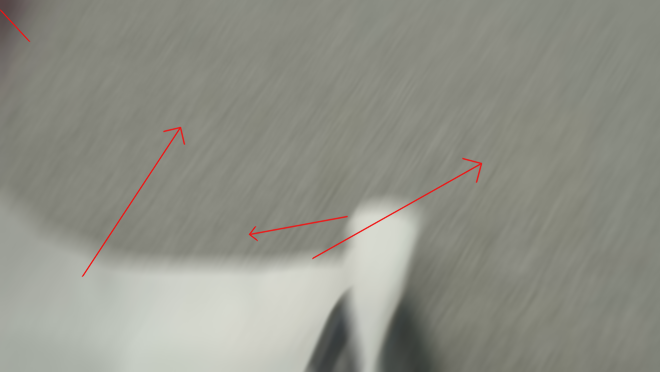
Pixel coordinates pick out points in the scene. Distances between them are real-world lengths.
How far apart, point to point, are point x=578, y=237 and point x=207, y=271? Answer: 0.087 m
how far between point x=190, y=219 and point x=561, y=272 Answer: 0.088 m
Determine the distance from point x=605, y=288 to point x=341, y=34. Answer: 0.106 m
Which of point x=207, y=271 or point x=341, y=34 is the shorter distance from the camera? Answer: point x=207, y=271
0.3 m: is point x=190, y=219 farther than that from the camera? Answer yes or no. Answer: no
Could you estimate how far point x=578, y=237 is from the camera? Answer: 0.128 m
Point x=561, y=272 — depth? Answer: 0.122 m
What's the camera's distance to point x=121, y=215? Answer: 0.137 m
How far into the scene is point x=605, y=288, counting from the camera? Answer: 0.119 m
